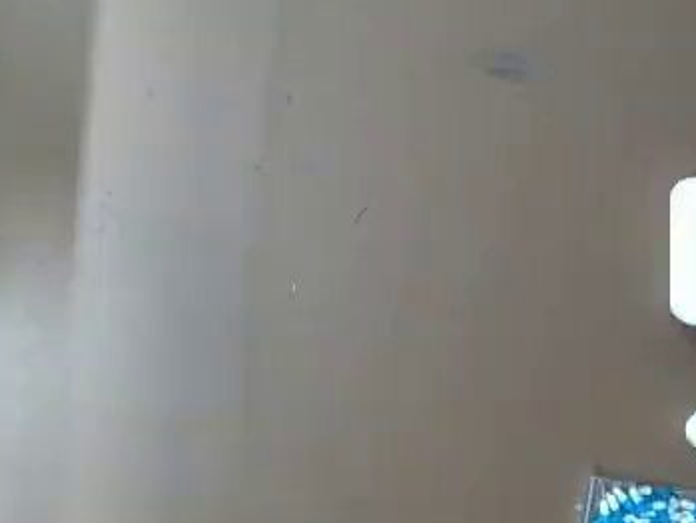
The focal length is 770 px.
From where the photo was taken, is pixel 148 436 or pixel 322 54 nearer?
pixel 322 54

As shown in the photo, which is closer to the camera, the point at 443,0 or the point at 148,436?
the point at 443,0

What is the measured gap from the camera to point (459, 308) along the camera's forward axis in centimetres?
59.2

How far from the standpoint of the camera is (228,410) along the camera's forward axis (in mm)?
615

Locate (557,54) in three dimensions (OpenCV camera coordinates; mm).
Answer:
(154, -152, 567)

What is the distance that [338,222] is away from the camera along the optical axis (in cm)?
59.2

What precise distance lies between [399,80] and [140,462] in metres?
0.362

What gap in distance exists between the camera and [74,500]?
0.633m

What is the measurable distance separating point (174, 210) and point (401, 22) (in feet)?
0.722

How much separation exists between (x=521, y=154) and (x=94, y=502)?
43.8cm

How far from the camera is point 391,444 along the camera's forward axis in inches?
23.91

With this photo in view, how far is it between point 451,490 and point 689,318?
0.746ft

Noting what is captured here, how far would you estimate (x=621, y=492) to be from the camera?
1.942 feet

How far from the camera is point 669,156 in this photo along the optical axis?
56.8cm

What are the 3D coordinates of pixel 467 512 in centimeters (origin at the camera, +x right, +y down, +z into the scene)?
(9.7, 20.3, 60.9)

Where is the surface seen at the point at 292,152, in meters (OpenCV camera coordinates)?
(-0.041, -0.081, 0.589)

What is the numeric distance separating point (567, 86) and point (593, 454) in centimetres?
28.6

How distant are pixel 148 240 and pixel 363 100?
0.196m

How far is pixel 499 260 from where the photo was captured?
0.586 m

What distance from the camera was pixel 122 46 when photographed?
0.591 metres

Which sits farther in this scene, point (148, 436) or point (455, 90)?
point (148, 436)
